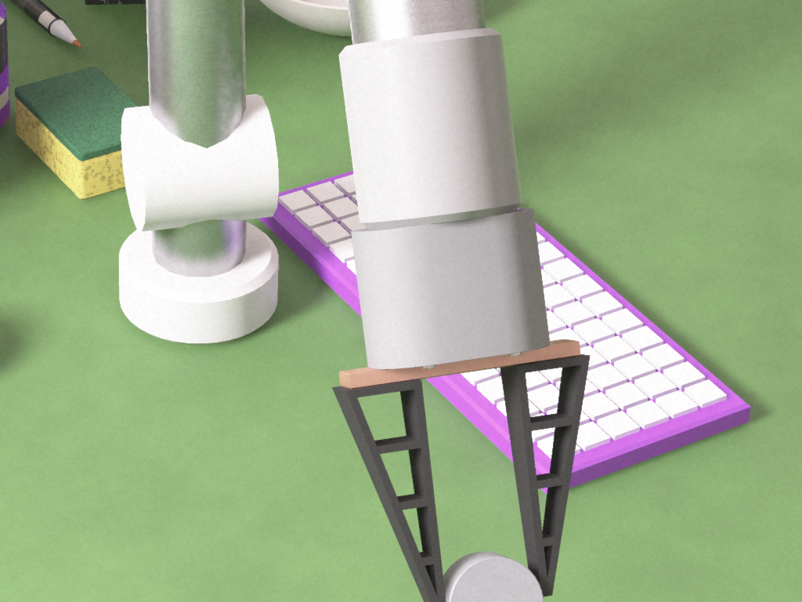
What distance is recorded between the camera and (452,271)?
117.3 centimetres

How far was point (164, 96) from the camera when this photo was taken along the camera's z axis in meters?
1.65

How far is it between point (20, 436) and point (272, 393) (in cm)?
13.8

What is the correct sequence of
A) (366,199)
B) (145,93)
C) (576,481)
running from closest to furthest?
(366,199)
(576,481)
(145,93)

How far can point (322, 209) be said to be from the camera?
179.3 centimetres

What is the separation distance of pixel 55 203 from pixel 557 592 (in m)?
0.44

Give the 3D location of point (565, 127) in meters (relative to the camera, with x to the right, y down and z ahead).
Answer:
(0.100, -0.106, 1.910)

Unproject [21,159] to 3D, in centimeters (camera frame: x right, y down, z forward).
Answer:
(-22.6, -8.4, 185.6)

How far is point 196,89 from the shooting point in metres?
1.64

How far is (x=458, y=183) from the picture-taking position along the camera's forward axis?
116.6 centimetres

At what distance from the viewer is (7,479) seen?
1.60 meters

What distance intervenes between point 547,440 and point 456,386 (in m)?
0.07

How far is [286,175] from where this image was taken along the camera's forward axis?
1.85m

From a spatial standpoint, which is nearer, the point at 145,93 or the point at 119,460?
the point at 119,460

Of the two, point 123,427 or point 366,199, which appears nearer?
point 366,199

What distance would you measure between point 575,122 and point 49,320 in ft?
1.24

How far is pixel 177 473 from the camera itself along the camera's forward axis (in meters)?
1.61

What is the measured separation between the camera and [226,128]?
1.66m

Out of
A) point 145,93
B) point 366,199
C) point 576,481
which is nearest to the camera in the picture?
point 366,199

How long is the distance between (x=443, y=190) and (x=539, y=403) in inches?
19.47

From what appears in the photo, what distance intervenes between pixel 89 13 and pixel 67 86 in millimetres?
150

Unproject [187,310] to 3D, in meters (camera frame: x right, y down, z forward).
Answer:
(-0.116, 0.005, 1.690)
